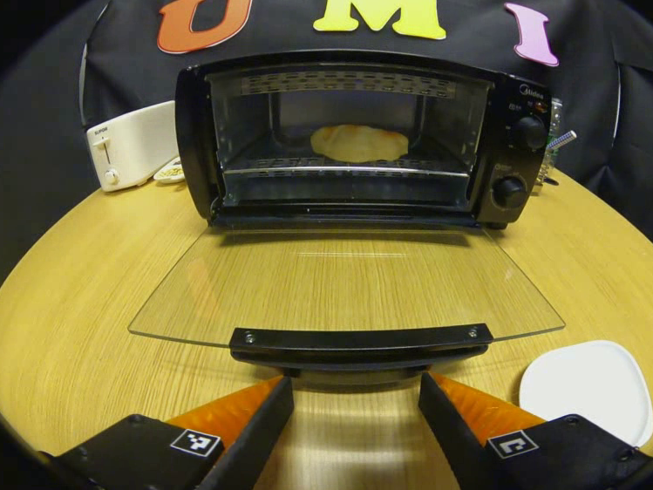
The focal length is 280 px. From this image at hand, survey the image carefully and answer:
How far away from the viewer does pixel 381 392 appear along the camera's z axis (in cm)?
13.6

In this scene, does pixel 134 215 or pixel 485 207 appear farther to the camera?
pixel 134 215

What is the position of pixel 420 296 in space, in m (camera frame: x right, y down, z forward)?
(0.067, 0.042, 0.189)

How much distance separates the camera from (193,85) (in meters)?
0.179

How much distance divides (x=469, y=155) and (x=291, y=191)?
6.80 inches

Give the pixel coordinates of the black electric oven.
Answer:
(366, 79)

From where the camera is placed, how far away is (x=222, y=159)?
246 mm

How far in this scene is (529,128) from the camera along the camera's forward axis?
0.561ft

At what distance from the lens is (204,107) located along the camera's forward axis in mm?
199

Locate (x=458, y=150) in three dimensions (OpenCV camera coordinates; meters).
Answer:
(0.126, -0.109, 0.239)

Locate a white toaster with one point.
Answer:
(132, 146)

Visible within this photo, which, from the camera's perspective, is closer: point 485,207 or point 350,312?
point 350,312

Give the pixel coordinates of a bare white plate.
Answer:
(587,390)

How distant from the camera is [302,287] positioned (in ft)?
0.673

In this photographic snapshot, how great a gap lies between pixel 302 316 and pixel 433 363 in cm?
9.2

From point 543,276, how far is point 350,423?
0.693ft

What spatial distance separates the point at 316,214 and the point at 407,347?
0.167m

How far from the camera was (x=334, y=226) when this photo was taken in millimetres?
270

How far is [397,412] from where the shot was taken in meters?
0.124

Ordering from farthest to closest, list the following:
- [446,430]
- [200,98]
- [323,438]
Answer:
[200,98]
[323,438]
[446,430]
